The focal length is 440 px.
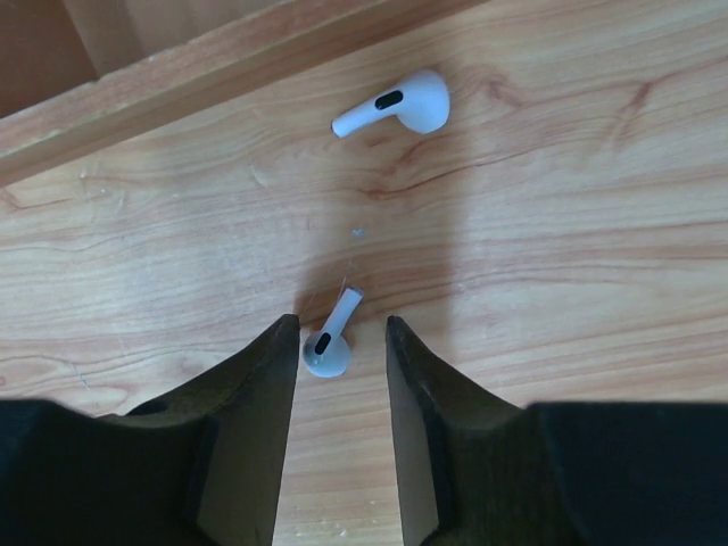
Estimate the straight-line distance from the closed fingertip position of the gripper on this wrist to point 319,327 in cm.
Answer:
1.0

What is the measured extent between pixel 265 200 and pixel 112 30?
6.3 centimetres

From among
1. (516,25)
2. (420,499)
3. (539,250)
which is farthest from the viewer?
(539,250)

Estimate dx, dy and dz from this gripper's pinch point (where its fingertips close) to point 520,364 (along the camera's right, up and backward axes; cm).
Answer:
(6.2, -1.3, -0.4)

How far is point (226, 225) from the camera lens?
0.476ft

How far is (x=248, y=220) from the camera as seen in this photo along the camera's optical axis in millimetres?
144

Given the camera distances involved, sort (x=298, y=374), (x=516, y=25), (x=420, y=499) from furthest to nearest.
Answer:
(x=298, y=374) > (x=516, y=25) > (x=420, y=499)

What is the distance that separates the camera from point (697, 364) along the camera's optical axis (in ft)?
0.484

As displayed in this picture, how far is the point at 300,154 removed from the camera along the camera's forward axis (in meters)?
0.135

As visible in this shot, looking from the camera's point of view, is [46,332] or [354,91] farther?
[46,332]

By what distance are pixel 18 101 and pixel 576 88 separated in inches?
5.61

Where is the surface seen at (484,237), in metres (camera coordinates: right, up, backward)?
(0.039, 0.010, -0.139)

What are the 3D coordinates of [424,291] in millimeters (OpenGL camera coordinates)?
(21, -7, -147)

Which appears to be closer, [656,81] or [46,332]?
[656,81]

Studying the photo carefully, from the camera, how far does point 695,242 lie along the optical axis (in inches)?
5.26

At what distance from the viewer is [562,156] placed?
0.128 meters

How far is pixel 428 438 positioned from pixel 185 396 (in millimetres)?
46

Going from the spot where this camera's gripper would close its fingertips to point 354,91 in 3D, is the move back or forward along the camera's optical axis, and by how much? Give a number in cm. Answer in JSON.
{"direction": "back", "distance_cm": 2.2}

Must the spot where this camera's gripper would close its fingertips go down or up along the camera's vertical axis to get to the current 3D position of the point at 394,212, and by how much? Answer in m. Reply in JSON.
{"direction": "up", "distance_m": 0.038}

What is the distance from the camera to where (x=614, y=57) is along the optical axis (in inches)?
4.66

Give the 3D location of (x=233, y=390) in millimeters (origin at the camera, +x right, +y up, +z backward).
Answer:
(-24, -23, -85)

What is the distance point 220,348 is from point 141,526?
0.116 m

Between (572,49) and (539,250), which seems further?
(539,250)

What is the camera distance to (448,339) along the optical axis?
6.00 inches

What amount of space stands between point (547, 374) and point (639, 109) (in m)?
0.088

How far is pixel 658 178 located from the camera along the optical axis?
128 millimetres
